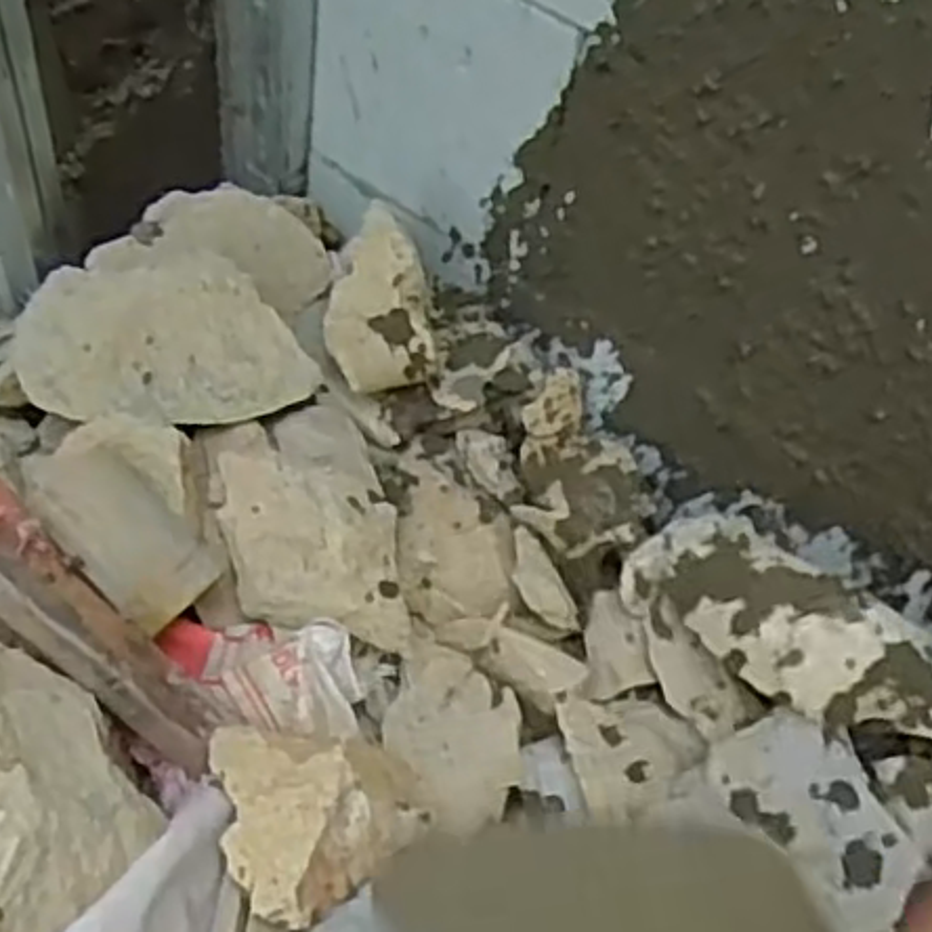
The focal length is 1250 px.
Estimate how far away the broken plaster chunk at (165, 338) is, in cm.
82.8
